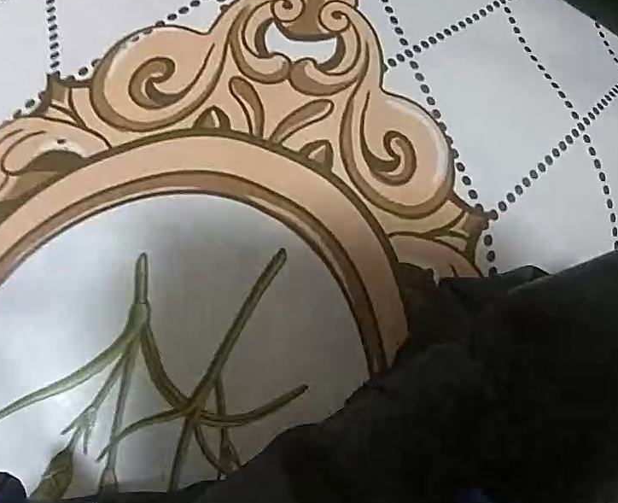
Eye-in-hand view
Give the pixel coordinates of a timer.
I can't see the timer here.
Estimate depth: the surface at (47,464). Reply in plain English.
Approximately 0.106 m.
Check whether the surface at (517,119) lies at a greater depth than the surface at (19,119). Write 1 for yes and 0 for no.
1
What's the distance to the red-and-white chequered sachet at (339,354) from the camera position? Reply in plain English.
The camera can't see the red-and-white chequered sachet from here.
